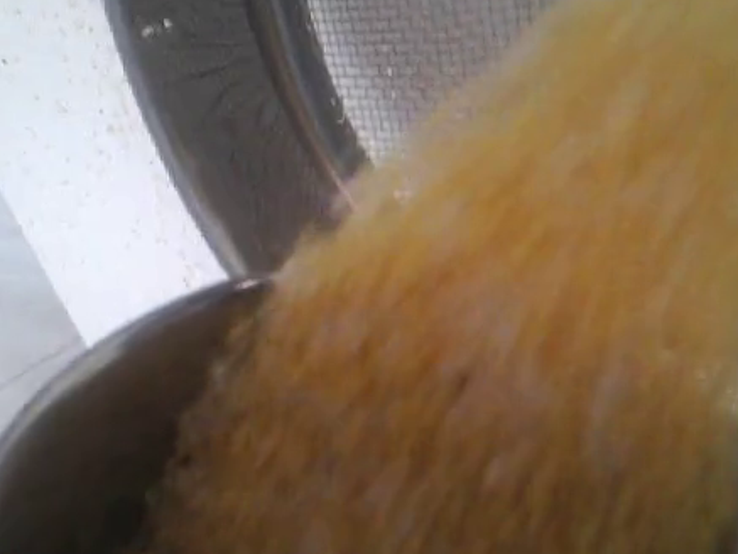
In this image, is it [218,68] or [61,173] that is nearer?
[218,68]

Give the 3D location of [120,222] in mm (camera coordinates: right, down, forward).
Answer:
(-107, -24, 356)

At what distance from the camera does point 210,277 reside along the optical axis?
0.325m

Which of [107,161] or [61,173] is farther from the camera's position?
[61,173]

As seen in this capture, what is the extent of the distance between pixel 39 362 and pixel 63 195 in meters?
0.161

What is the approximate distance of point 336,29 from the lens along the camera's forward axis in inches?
7.98

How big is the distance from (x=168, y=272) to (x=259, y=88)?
0.561 feet

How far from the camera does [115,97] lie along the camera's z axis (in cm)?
30.7

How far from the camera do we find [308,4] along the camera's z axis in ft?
0.656

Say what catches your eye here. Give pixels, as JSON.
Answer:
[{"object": "grains", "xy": [483, 460]}, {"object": "small steel cup", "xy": [29, 509]}]

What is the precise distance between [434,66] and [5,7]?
21.4cm

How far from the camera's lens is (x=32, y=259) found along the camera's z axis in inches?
19.20

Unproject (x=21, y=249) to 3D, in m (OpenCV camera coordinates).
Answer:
(-0.203, -0.016, 0.481)

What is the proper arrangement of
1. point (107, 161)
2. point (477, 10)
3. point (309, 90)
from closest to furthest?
point (477, 10), point (309, 90), point (107, 161)

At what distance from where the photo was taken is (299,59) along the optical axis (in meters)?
0.201

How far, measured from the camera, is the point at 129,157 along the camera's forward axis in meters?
0.322

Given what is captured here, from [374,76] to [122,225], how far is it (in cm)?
18.7

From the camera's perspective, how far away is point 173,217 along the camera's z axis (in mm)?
324
